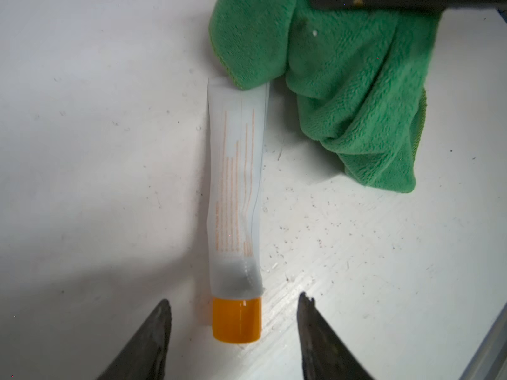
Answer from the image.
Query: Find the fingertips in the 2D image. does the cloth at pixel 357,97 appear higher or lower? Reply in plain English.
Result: The cloth at pixel 357,97 is higher in the 2D image.
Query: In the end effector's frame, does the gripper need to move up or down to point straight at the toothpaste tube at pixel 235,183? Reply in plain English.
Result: In the end effector's frame, the vertical direction toward the toothpaste tube at pixel 235,183 is up.
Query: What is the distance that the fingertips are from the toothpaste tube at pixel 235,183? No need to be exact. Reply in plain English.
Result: Close to 0.07 metres.
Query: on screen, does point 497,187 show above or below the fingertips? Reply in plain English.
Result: Point 497,187 appears above the fingertips in the 2D image.
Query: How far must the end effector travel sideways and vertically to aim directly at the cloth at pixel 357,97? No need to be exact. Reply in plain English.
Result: Shift 0.07 metres to the right and 0.08 metres up.
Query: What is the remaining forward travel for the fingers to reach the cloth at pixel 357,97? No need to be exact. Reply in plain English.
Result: Approx. 0.06 metres.
